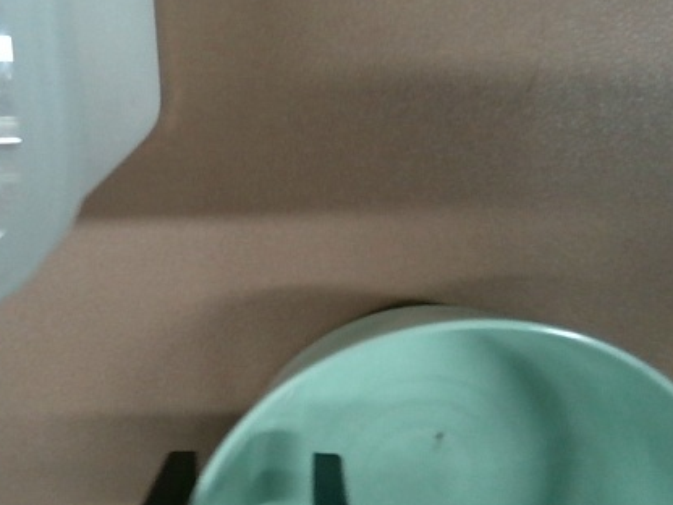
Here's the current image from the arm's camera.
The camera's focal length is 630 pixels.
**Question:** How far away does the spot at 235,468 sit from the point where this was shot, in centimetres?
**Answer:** That's 14.9 centimeters.

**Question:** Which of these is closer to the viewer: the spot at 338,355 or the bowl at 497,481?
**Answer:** The spot at 338,355 sits closer.

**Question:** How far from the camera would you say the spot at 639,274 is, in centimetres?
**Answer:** It's 16.7 centimeters away.

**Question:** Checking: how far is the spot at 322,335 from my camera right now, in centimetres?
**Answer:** That's 16.2 centimeters.

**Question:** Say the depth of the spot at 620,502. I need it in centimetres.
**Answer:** Estimated at 15.1 centimeters.

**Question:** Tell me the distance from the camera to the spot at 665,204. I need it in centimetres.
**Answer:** Looks like 16.3 centimeters.

